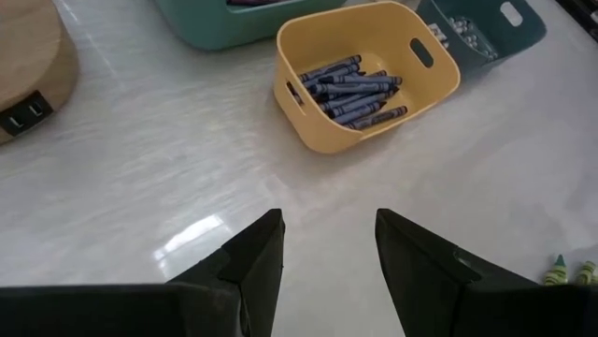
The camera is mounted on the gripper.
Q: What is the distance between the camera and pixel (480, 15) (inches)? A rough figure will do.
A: I'd say 16 in.
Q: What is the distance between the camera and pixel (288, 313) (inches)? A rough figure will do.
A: I'd say 8 in.
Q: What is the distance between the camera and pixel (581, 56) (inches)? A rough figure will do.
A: I'd say 20 in.
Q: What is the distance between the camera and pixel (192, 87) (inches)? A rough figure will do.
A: I'd say 10 in.
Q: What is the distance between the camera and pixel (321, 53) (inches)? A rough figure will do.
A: I'd say 11 in.
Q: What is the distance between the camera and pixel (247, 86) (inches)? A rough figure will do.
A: I'd say 11 in.
